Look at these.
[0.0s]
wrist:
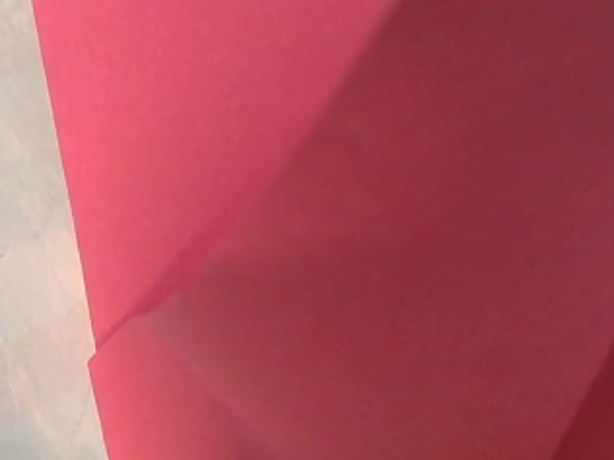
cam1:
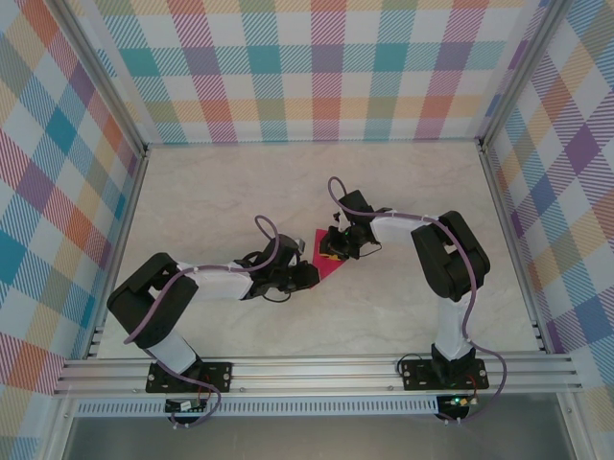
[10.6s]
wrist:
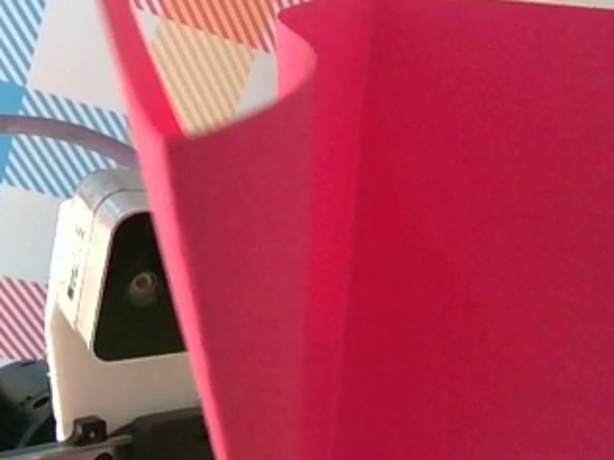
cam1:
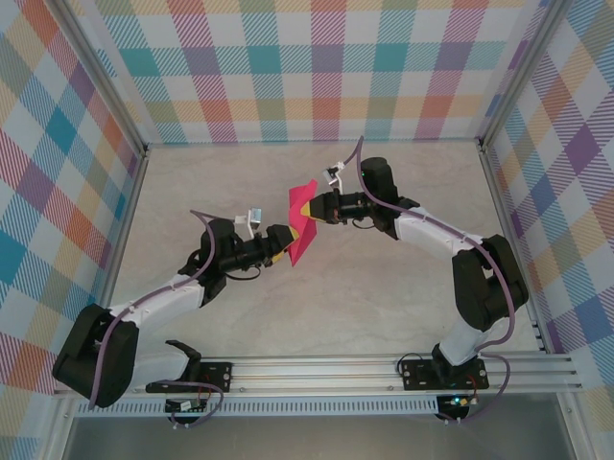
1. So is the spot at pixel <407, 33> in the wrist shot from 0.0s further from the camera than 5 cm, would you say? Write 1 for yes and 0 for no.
1
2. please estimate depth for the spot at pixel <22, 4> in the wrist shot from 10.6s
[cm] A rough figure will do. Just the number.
59
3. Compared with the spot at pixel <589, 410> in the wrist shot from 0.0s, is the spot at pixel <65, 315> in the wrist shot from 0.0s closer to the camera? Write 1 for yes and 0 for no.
0
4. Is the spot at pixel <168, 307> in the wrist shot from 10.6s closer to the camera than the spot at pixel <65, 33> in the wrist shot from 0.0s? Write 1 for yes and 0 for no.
0
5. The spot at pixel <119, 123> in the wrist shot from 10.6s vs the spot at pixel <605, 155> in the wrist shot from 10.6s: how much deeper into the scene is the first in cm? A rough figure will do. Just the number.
49
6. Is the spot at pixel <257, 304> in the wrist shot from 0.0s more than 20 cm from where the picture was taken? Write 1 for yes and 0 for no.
0
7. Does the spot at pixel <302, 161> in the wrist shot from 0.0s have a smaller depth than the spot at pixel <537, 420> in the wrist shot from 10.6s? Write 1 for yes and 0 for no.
1
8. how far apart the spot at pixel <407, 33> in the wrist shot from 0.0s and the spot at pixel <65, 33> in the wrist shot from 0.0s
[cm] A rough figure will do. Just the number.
4
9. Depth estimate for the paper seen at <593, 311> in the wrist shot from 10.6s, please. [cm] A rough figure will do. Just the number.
16
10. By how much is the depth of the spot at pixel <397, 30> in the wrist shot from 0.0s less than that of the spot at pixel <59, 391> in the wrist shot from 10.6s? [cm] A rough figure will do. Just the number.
13
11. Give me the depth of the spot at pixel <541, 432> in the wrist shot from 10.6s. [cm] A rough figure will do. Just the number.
17
